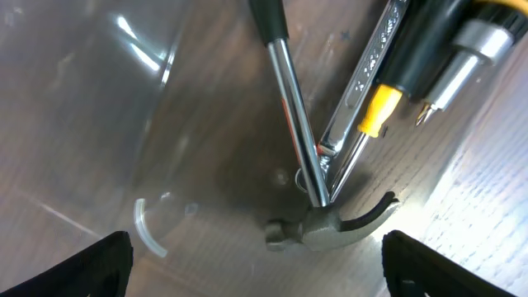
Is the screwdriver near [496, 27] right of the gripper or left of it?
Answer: right
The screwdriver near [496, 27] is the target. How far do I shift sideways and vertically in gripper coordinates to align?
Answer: right 9.0 centimetres, up 6.9 centimetres
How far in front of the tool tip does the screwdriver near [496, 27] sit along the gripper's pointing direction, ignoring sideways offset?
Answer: 4.3 centimetres
